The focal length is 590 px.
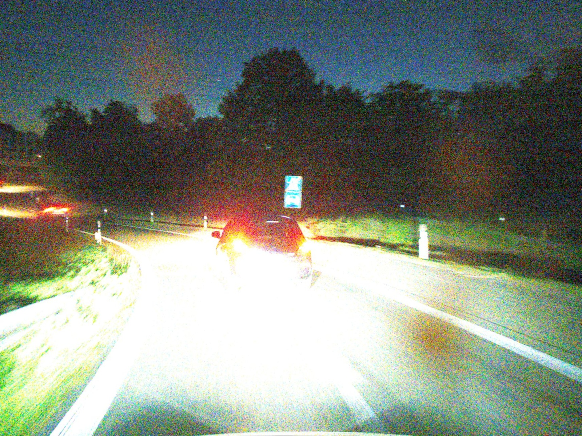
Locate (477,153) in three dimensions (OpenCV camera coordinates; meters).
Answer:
(16.85, -5.58, 53.34)

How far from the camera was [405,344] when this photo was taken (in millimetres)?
6984

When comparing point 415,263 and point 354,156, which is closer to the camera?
point 415,263

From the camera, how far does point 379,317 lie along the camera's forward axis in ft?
28.4

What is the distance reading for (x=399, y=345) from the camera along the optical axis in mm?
6896

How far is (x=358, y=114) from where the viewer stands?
34847mm

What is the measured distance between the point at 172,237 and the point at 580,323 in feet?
82.6

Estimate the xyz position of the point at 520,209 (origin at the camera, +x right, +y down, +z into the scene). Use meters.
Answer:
(18.92, -0.63, 48.75)

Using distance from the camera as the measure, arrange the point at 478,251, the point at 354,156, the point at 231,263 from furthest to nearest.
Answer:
1. the point at 354,156
2. the point at 478,251
3. the point at 231,263

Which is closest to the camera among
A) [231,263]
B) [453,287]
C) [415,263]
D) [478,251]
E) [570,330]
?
[570,330]

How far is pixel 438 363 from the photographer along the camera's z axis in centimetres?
616

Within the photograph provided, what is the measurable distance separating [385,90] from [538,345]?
28.2 meters

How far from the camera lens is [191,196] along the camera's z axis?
248 feet

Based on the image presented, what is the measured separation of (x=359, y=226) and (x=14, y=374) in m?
37.6

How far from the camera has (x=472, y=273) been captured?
1440 centimetres

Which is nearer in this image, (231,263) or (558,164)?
(231,263)

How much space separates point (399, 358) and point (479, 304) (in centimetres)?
400

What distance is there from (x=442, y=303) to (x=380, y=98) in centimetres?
2508

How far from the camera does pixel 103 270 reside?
1129 centimetres

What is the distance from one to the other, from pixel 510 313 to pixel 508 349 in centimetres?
257

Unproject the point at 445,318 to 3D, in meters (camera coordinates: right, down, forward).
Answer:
(2.26, 1.39, 8.61)

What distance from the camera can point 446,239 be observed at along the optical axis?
37.8m

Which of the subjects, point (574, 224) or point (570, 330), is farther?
point (574, 224)
